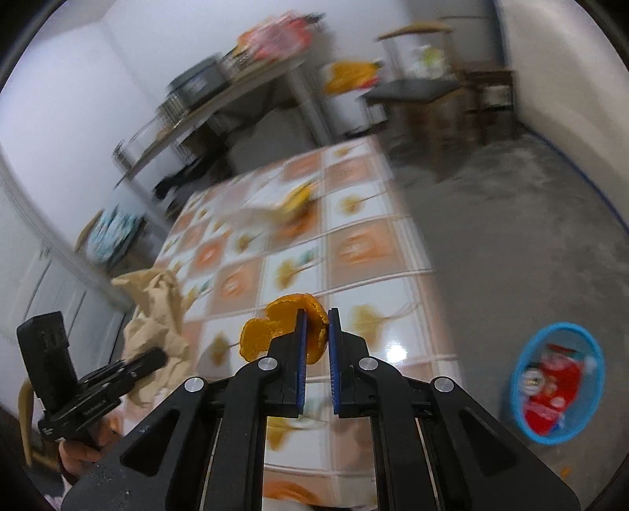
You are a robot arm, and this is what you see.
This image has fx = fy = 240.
Who's closer to the camera, point [321, 432] or point [506, 267]?
Answer: point [321, 432]
Does point [335, 68] lie farther from the camera than point [468, 337]?
Answer: Yes
How far off is point [468, 337] from point [356, 74]? I need it in millimeters.
Answer: 1746
Find the depth of point [380, 131]. I need it in millimeters.
Answer: 1495
Tell me how far into the scene point [223, 73] sits, measured from the camera. I need it in millimeters.
Answer: 735
Give me the range from the camera to point [356, 74]. I need it in millimeters.
Answer: 1373
what is distance between point [506, 267] and point [380, 131]
I need it in millimeters.
Answer: 1277
